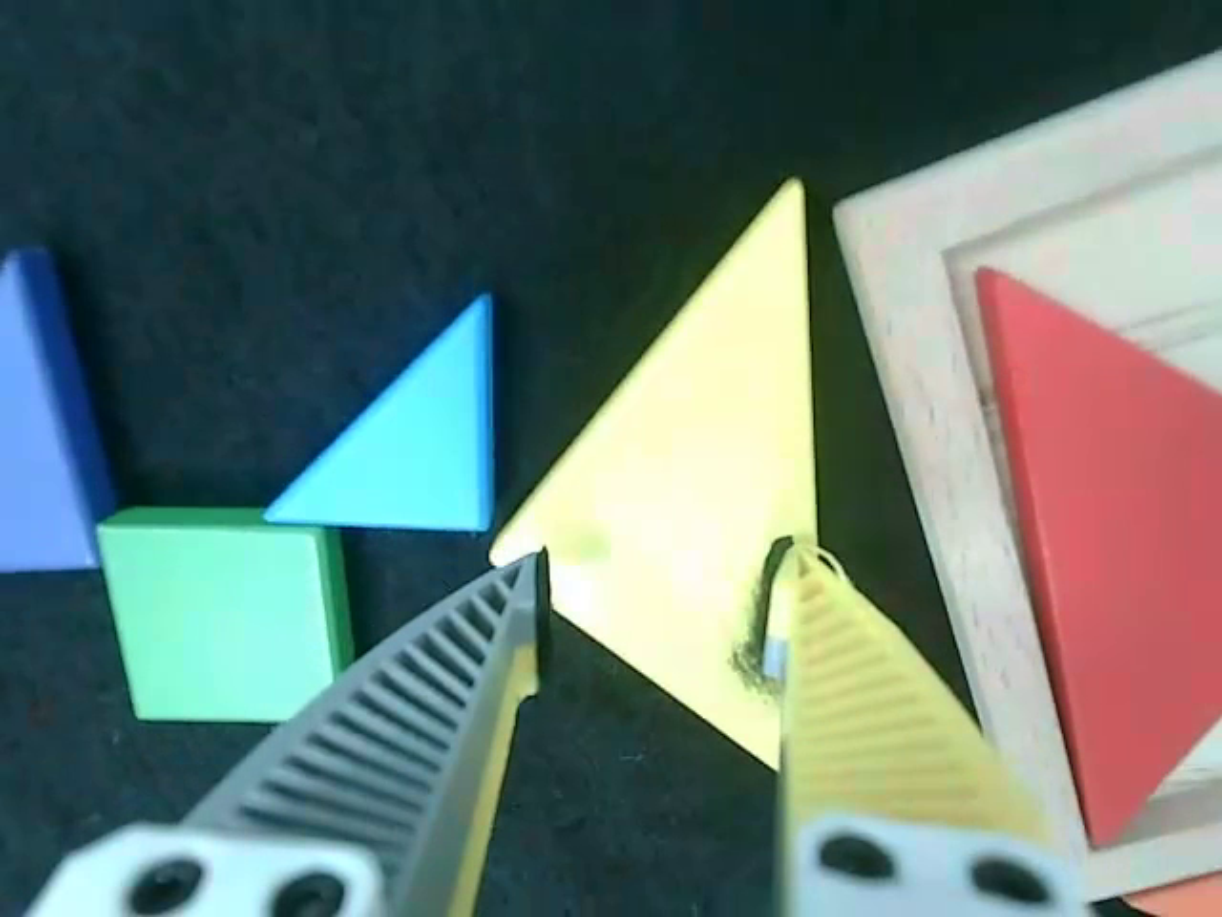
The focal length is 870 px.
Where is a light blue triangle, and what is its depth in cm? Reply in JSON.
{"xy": [411, 447], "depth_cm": 12.1}
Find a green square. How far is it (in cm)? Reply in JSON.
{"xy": [226, 610], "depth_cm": 12.9}
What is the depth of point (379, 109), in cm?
11.4
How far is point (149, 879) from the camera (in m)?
0.07
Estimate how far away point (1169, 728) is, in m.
0.13
